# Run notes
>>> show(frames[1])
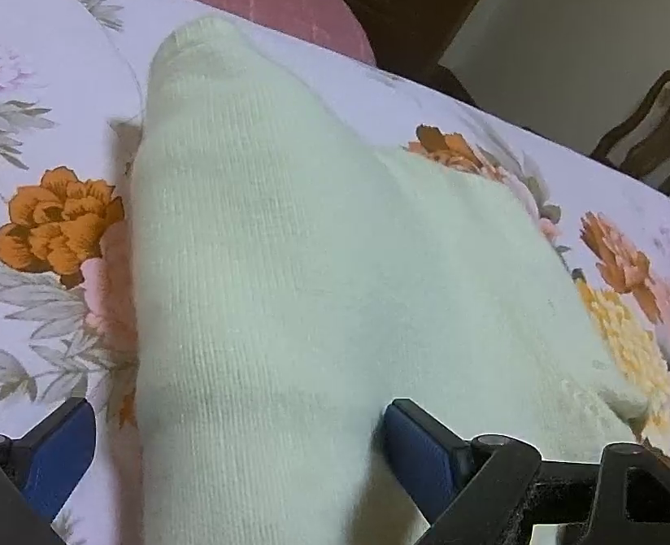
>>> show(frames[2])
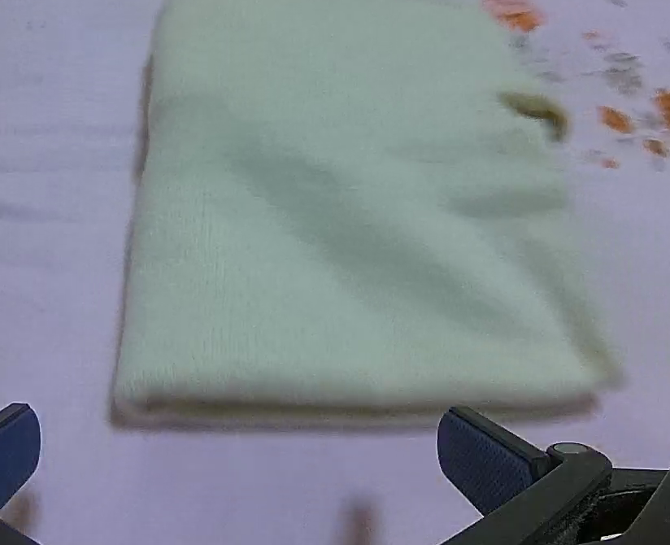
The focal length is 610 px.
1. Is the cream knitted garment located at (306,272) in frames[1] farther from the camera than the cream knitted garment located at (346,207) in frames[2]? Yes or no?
No.
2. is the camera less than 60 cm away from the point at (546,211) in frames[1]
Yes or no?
Yes.
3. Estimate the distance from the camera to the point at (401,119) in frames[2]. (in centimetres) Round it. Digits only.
27
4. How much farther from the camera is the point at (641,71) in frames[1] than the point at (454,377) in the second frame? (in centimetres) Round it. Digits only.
214
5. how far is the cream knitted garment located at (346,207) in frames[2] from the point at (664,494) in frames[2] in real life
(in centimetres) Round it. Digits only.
18
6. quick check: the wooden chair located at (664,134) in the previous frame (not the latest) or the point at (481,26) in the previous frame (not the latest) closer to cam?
wooden chair located at (664,134) in the previous frame (not the latest)
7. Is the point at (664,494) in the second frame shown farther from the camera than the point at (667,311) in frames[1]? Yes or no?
No.
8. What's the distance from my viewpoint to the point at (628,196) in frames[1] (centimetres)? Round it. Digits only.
60
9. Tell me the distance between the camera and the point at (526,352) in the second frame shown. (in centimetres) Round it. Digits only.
23
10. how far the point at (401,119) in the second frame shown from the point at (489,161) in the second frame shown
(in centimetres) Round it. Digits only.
4
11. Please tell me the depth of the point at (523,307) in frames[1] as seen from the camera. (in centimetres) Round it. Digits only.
23
